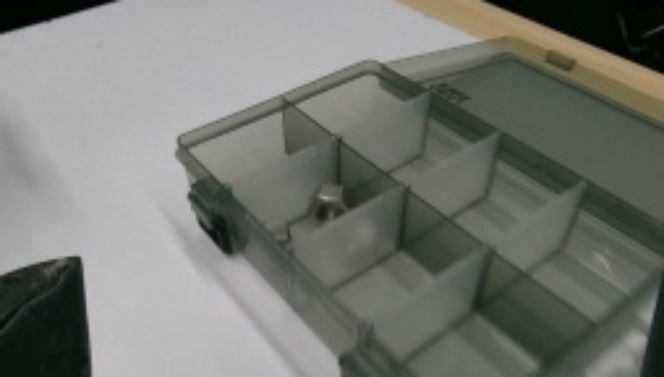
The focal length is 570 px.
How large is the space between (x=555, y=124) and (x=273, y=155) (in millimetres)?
169

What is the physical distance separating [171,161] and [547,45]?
300mm

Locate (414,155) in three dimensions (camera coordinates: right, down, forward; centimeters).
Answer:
(4.7, -1.8, 33.2)

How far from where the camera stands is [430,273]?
0.26 metres

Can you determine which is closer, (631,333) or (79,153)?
(631,333)

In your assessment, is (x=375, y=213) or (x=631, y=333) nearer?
(x=631, y=333)

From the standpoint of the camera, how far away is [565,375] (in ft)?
0.60

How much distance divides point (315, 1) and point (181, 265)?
1.023 ft

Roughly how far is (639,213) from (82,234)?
0.863 ft

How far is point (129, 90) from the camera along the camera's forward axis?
15.81 inches

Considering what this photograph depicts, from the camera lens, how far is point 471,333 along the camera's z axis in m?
0.24

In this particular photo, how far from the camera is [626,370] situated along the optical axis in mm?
188

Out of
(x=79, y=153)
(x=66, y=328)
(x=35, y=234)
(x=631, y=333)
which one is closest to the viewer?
(x=66, y=328)

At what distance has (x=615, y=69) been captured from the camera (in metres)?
0.42

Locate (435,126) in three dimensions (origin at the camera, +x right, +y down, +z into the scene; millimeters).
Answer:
(58, -34, 328)

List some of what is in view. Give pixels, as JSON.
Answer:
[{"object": "box", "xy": [458, 260]}]

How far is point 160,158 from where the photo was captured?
0.34 metres

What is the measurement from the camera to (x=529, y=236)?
0.24 m
